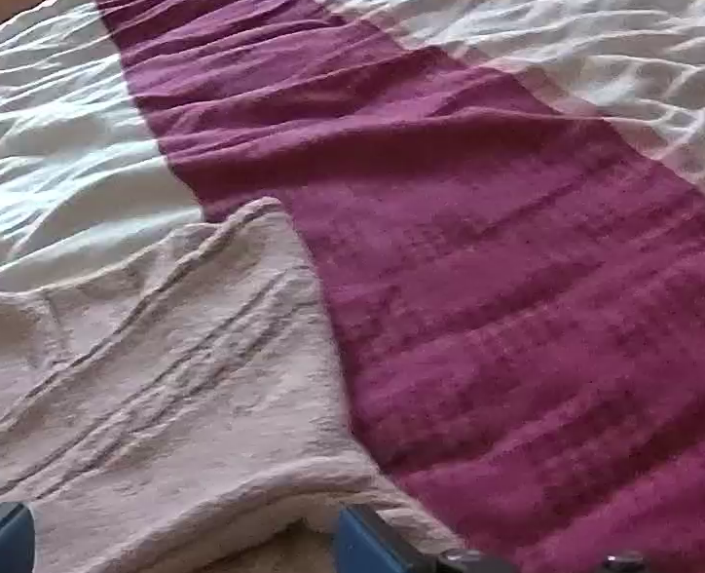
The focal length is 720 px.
Question: From the camera's point of view, is the spot at [557, 139] or the spot at [0, 6] farther away?
(A) the spot at [557, 139]
(B) the spot at [0, 6]
Answer: B

Question: Which one is less deep in the scene, the spot at [96, 118] or the spot at [359, 463]?
(A) the spot at [359, 463]
(B) the spot at [96, 118]
Answer: A

Question: depth from camera for the spot at [665, 373]
(A) 20.5 centimeters
(B) 12.2 centimeters
Answer: A

Question: Which one is less deep in the scene, the spot at [409, 232] or the spot at [238, 30]?
(A) the spot at [238, 30]
(B) the spot at [409, 232]
Answer: B

